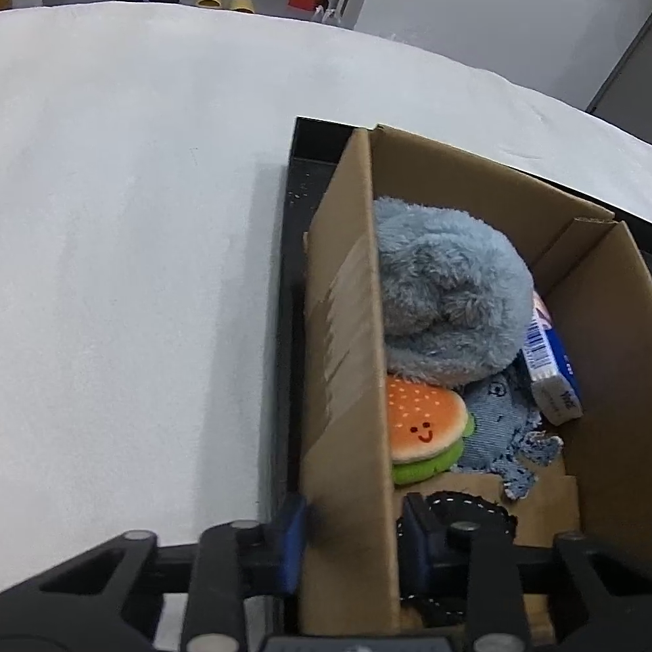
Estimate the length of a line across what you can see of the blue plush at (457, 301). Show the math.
Physical size ≈ 7.6 cm
Endpoints: (450, 210), (464, 384)
Size in the image = √((464 − 450)² + (384 − 210)²) = 175 px
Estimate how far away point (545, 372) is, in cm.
21.8
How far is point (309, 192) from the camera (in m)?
0.310
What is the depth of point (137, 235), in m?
0.260
